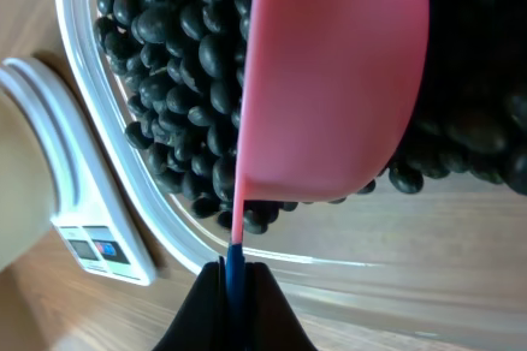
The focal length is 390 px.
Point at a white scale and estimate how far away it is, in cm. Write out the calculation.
Position in the image: (93, 222)
Opposite edges: (15, 57), (121, 279)
Size in pixels = √((121 - 15)² + (279 - 57)²) = 246 px
Physical size ≈ 21.0 cm
Distance = focal length × physical size / size in pixels = 390 × 21.0 / 246 = 33.3 cm
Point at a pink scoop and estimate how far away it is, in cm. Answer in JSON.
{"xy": [339, 25], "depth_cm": 7.7}
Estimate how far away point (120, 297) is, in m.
0.432
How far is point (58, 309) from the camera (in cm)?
71.2
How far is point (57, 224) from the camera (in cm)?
40.7
